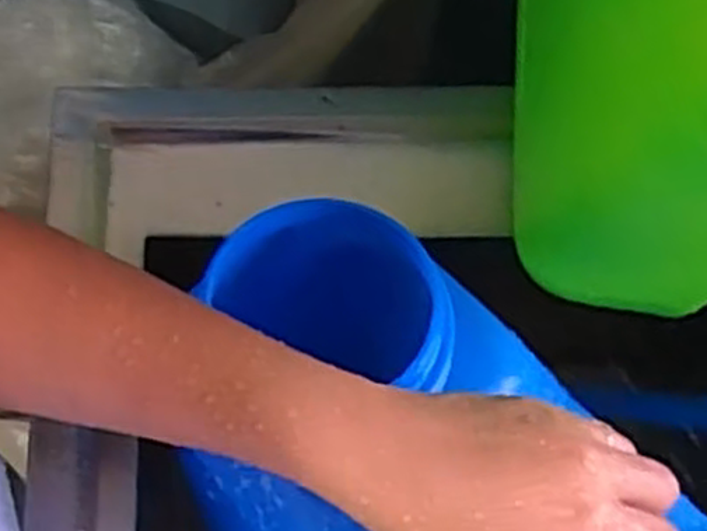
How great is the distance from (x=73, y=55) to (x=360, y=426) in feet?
1.637

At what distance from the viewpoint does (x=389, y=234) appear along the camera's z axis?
48.8cm

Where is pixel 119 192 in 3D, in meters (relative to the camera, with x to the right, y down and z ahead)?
(-0.142, -0.044, 0.587)

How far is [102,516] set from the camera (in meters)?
0.627

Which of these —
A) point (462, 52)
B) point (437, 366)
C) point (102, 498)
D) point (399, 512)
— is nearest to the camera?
point (399, 512)

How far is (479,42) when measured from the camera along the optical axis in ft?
2.703

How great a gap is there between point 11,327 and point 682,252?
0.314m

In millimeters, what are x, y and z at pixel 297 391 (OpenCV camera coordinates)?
(-22, 48, 388)

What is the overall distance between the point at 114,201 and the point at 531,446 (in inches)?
12.06

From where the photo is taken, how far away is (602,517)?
0.382m

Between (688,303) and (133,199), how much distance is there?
31.0 cm

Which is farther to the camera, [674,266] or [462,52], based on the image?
[462,52]

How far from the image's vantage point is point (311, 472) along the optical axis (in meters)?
0.381

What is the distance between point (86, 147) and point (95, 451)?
0.196 metres

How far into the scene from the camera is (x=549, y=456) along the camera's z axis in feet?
1.263

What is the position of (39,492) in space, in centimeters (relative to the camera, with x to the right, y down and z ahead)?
(-19.5, 14.1, 61.0)

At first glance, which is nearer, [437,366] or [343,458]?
[343,458]

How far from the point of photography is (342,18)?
686 millimetres

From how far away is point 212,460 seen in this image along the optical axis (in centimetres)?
49.6

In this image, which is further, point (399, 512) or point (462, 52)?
point (462, 52)

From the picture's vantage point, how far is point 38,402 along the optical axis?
392 mm

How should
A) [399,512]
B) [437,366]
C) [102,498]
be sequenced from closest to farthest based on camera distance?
[399,512] < [437,366] < [102,498]

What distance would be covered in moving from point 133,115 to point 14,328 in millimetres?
254
